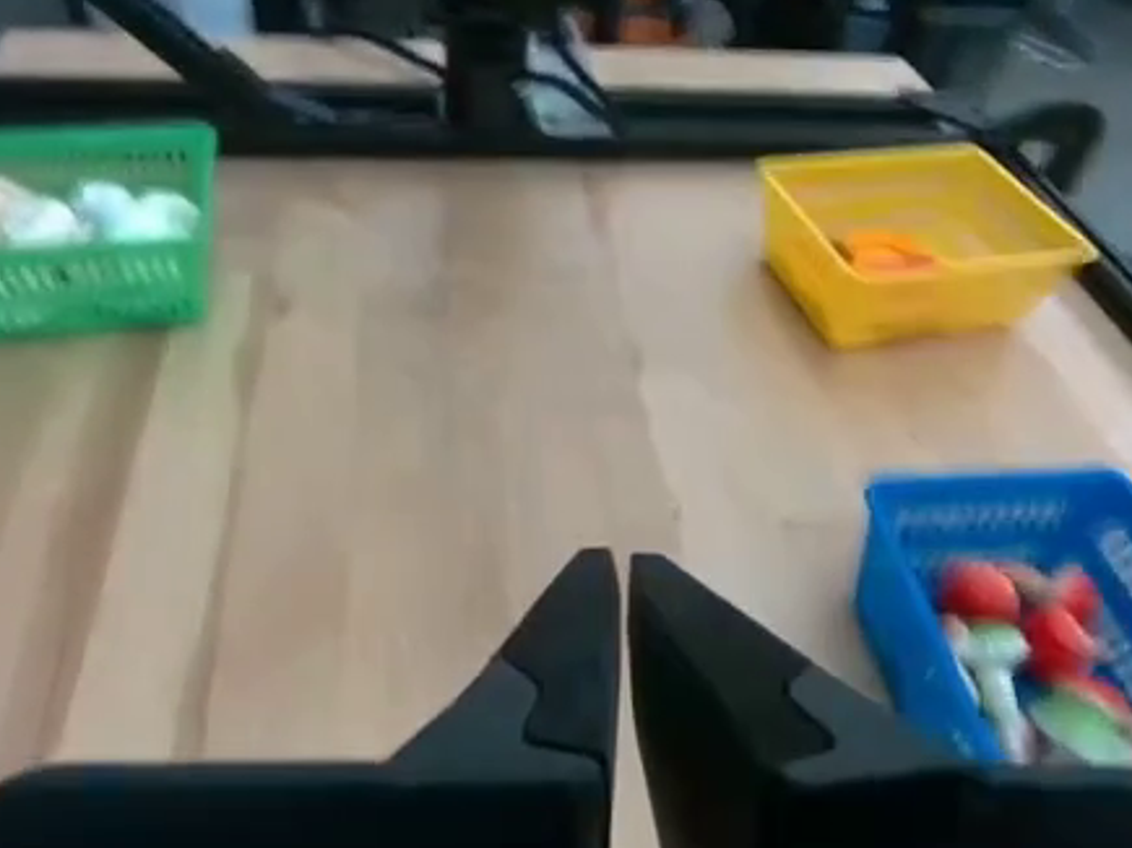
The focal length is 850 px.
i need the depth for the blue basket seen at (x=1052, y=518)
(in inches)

13.4 inches.

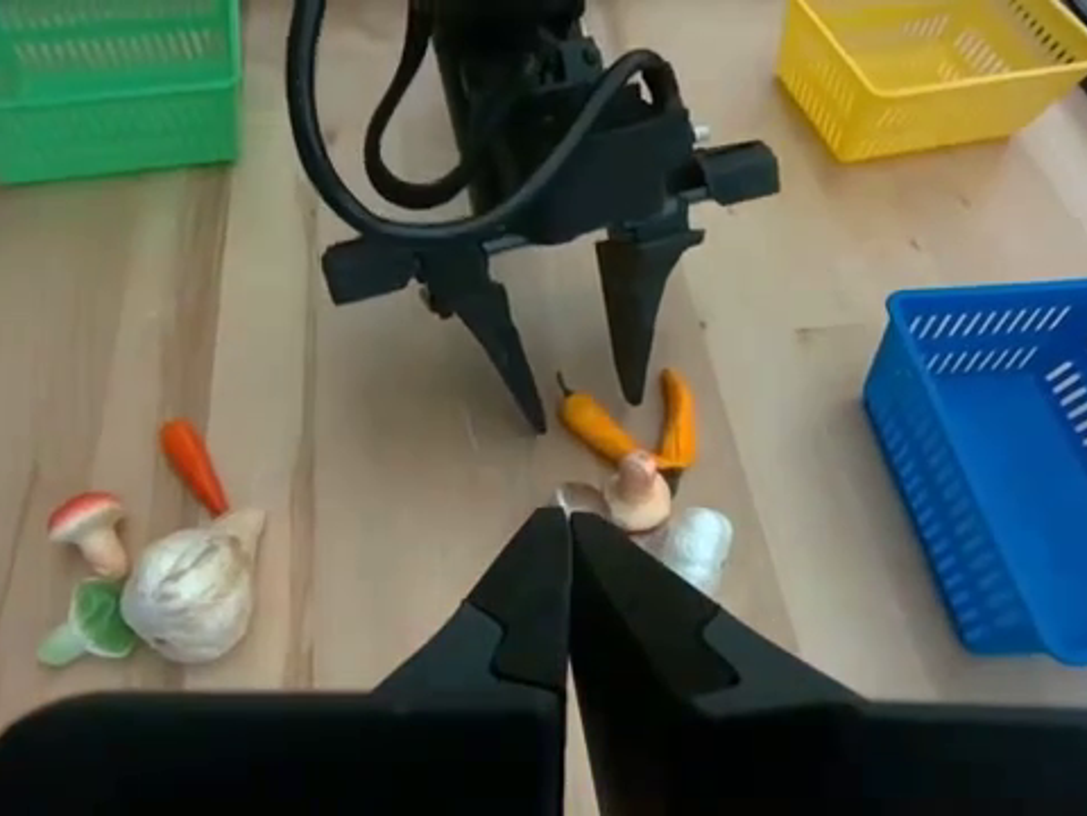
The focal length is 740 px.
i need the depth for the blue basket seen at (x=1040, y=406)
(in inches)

13.5 inches.

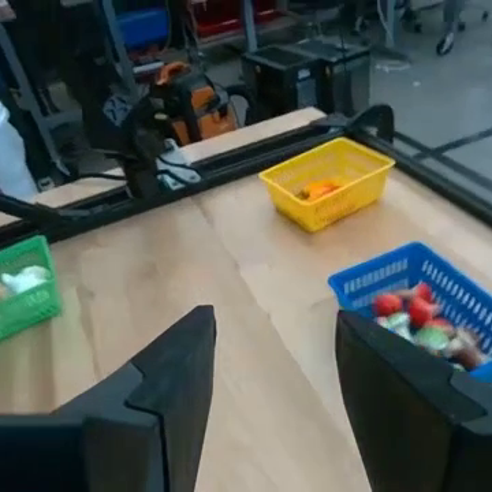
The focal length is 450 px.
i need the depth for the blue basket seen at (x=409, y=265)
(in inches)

18.3 inches.

